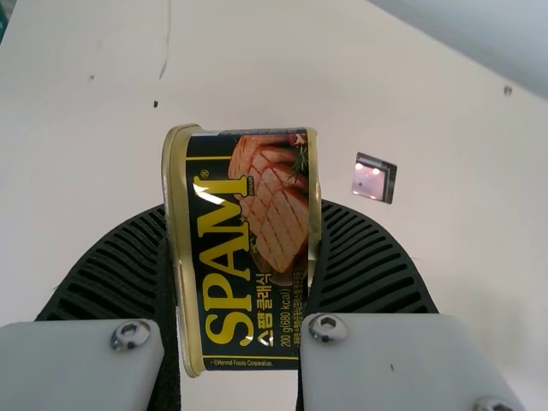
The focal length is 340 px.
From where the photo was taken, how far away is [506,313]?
482mm

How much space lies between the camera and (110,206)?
11.89 inches

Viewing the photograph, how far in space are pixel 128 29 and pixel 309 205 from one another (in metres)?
0.315

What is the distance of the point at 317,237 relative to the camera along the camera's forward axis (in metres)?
0.104

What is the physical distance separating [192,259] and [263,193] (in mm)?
31

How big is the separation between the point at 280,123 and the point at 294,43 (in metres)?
0.101

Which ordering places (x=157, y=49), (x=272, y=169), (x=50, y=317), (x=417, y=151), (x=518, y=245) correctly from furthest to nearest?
(x=518, y=245) → (x=417, y=151) → (x=157, y=49) → (x=272, y=169) → (x=50, y=317)

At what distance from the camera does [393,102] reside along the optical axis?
1.436 ft

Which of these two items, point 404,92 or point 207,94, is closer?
point 207,94

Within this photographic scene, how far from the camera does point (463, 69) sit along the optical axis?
0.495m

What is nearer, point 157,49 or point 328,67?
point 157,49

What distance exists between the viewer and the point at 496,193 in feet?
1.627

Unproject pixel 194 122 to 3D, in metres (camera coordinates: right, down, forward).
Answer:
(-0.080, -0.079, 0.338)

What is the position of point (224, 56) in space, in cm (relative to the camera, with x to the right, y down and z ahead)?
(-5.3, -15.4, 35.5)

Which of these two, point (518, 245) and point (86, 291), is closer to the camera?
point (86, 291)

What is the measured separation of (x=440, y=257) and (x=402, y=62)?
26.7 centimetres

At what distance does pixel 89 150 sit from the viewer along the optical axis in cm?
30.0

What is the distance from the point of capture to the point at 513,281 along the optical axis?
0.493 metres

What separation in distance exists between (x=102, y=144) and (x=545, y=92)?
28.63 inches

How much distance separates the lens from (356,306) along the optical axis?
0.080 metres

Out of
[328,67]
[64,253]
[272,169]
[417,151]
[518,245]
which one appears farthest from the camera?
[518,245]

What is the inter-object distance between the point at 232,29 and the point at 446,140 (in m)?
0.323

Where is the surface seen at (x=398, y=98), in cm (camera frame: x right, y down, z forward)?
(16.5, -13.5, 44.1)
